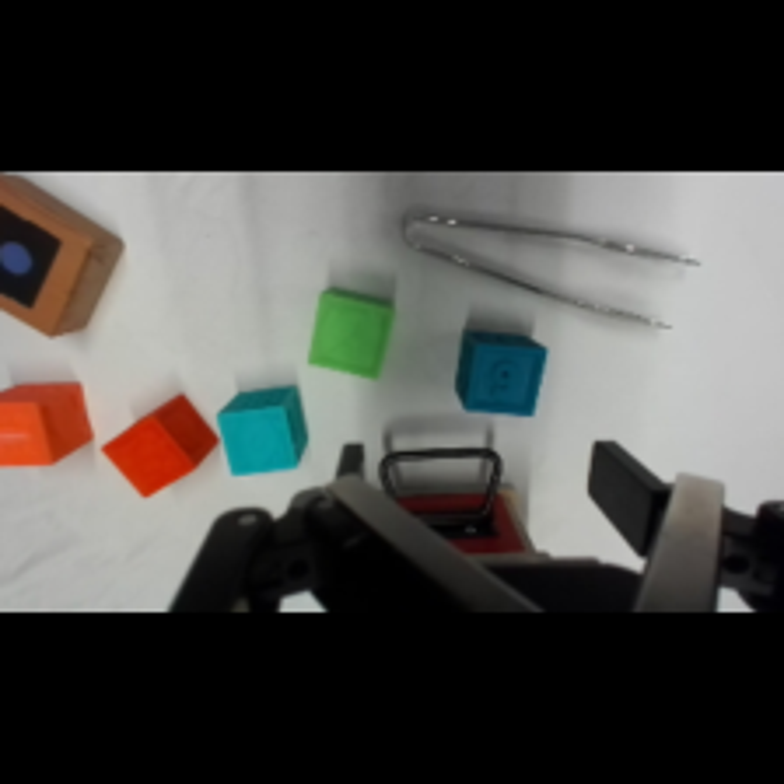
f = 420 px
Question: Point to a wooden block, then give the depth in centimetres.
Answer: (x=43, y=260), 31.0 cm

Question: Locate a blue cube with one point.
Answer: (x=502, y=372)

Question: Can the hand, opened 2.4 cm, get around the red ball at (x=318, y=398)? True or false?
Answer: Can't see any red ball

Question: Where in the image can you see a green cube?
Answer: (x=351, y=330)

